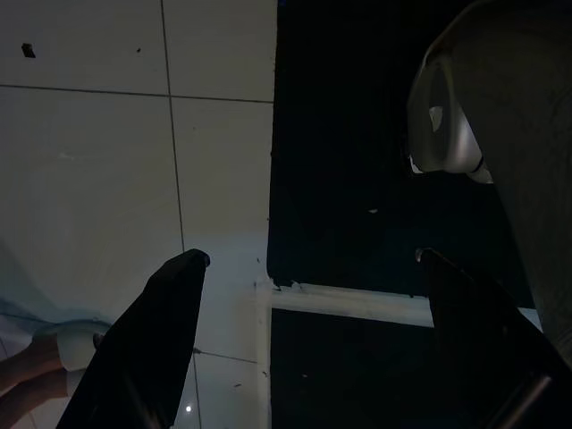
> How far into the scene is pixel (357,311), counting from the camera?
Around 60.5cm.
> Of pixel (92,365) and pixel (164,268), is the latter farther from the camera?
yes
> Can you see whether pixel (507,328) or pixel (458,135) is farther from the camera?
Pixel (458,135) is farther.
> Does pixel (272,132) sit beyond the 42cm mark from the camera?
yes
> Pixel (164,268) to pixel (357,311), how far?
Close to 55.7cm.
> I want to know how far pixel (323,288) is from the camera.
That's 60.0cm.
